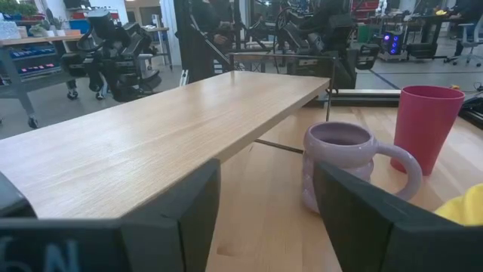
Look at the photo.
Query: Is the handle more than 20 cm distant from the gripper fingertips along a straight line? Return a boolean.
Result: true
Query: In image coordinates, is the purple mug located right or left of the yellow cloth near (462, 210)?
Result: left
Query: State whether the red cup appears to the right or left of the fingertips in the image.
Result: right
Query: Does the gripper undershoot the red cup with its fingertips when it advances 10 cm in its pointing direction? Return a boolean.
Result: true
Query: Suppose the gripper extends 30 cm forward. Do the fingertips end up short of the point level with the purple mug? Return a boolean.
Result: false
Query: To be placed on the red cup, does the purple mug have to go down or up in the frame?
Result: up
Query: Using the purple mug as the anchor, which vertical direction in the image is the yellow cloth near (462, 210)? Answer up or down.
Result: down
